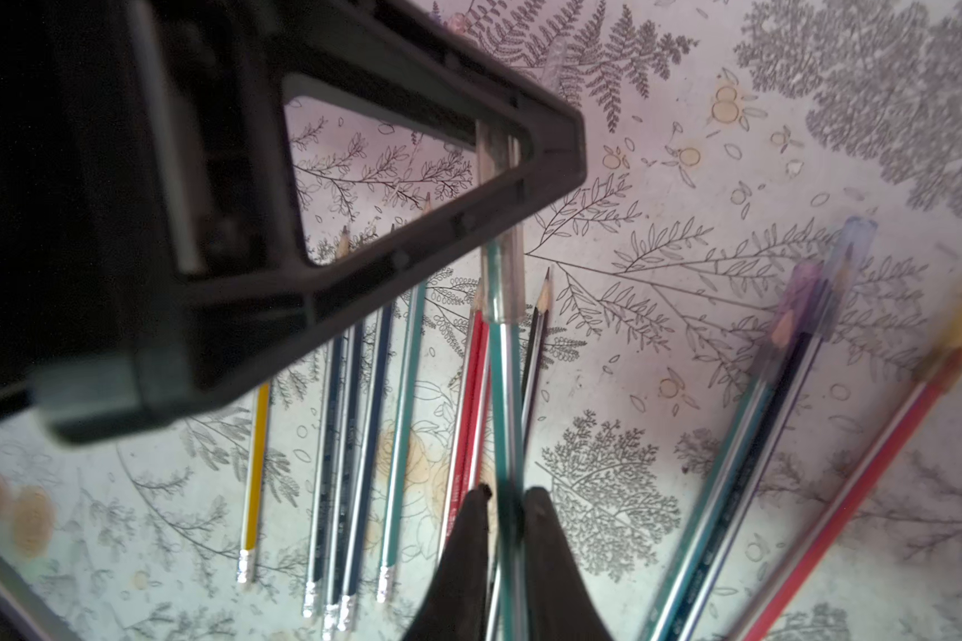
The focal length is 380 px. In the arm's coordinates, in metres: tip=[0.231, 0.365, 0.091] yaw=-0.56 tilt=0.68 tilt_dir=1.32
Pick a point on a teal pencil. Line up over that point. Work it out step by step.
Teal pencil: at (503, 389)
Where the gripper would land: (505, 516)
Error right in the picture ≈ 0.002 m
Error up in the picture ≈ 0.029 m
Picture right, in the arm's axes = (cos(yaw), sin(yaw)) = (cos(-0.56), sin(-0.56)) = (0.847, -0.531)
Picture up, in the arm's axes = (-sin(yaw), cos(yaw)) = (0.531, 0.847)
Move = error right * picture right + error up * picture up = 0.002 * (0.847, -0.531) + 0.029 * (0.531, 0.847) = (0.017, 0.024) m
New position = tip + move = (0.231, 0.365) + (0.017, 0.024) = (0.248, 0.389) m
Distance to move = sqrt(0.017^2 + 0.024^2) = 0.029 m
Already lined up (within 0.02 m)? 0.029 >= 0.02, so no
